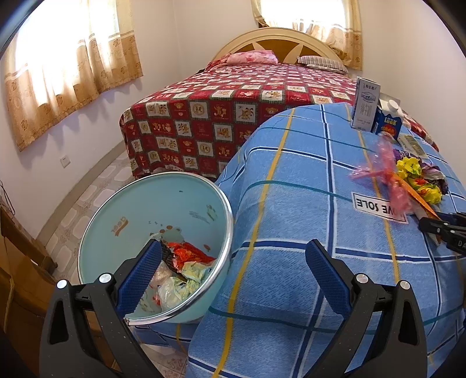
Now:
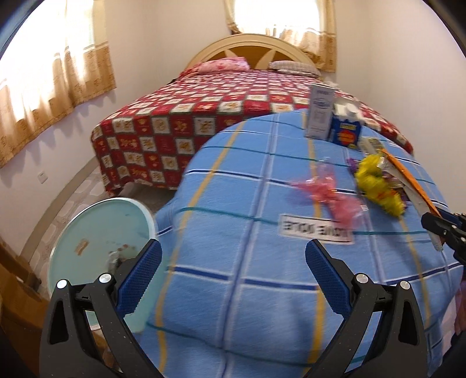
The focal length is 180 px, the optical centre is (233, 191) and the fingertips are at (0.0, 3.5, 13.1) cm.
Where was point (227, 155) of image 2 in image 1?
[289, 136]
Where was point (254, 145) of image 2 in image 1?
[310, 129]
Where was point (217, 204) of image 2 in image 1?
[294, 178]
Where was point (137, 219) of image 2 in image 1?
[193, 196]
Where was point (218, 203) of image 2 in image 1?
[295, 178]
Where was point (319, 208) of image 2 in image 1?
[379, 190]
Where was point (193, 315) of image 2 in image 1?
[282, 293]
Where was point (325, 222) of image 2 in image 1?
[386, 202]
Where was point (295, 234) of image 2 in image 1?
[366, 210]
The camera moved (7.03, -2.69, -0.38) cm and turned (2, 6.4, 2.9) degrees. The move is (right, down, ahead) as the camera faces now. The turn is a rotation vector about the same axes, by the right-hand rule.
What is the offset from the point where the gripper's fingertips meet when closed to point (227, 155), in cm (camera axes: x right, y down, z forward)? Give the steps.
Same point in image 1: (289, 136)
Lens distortion: too large to triangulate
Estimated depth ≈ 31.1 cm
Right of the camera ≈ -0.9 cm
Down from the camera ≈ -6.3 cm
Offset = (right, down, depth) - fingertips = (-0.9, -6.3, 31.1) - (0.0, 3.5, 13.1) = (-0.9, -9.8, 18.0) cm
Would closing now pinch that exact spot? no
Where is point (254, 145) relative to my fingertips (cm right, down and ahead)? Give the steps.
Same point in image 1: (310, 129)
Lens distortion: too large to triangulate
Estimated depth ≈ 33.9 cm
Right of the camera ≈ 4.1 cm
Down from the camera ≈ -8.9 cm
Offset = (right, down, depth) - fingertips = (4.1, -8.9, 33.9) - (0.0, 3.5, 13.1) = (4.1, -12.4, 20.8) cm
Would closing now pinch that exact spot? no
